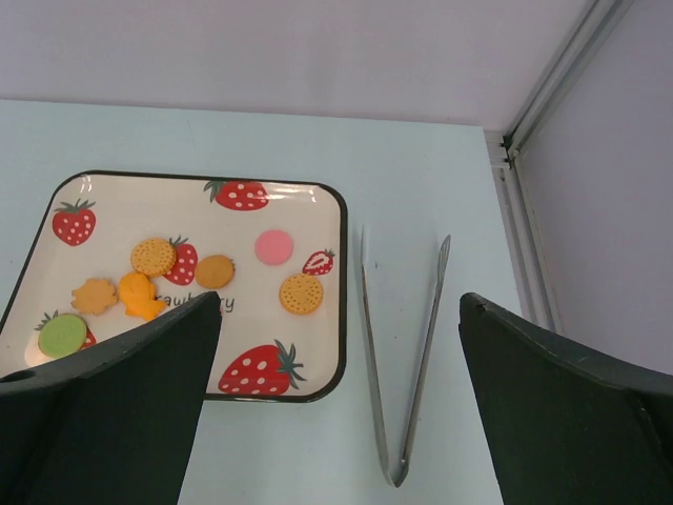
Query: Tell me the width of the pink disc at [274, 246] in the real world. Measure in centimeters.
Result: 4.5 centimeters.
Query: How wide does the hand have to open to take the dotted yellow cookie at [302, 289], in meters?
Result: 0.048 meters.
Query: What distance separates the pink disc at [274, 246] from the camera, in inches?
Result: 19.2 inches.
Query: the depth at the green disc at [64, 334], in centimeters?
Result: 42.0 centimeters.
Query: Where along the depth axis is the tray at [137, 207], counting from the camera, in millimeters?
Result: 501 millimeters.
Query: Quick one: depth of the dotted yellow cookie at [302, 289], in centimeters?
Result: 46.1 centimeters.
